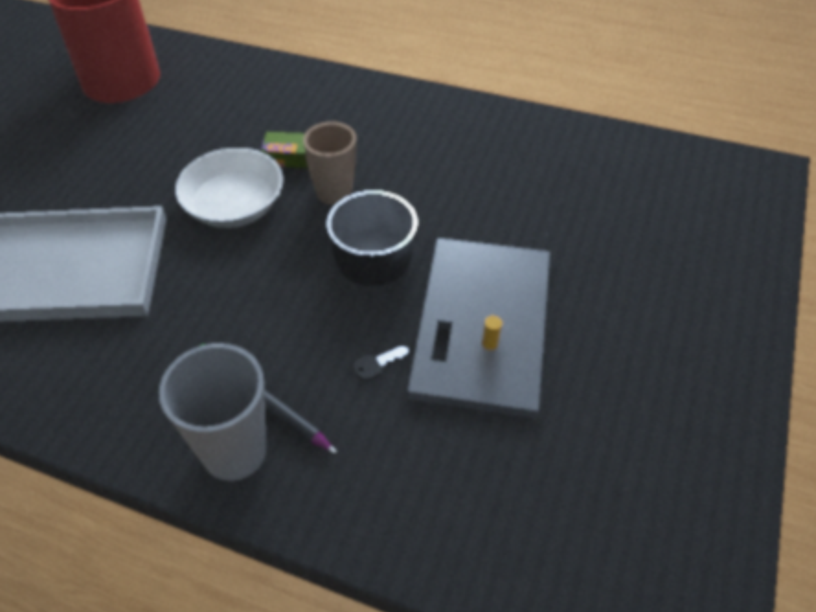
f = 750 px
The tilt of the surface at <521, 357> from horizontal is 0 deg.
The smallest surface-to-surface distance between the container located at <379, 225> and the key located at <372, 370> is 0.070 meters.
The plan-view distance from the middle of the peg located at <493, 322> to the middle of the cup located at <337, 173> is 0.233 meters.
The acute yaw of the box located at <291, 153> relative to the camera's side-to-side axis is 5 deg.
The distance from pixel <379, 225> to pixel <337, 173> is 0.061 meters.
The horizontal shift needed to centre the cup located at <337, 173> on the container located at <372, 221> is 0.095 meters.
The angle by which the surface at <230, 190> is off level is 0 deg.
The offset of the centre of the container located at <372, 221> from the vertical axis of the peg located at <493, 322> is 0.141 meters.
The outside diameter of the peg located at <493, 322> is 0.013 meters.
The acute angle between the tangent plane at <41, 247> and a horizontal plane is 0 deg.
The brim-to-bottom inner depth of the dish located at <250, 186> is 0.020 meters.
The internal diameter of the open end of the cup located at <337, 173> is 0.042 meters.
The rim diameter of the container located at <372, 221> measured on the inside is 0.073 meters.
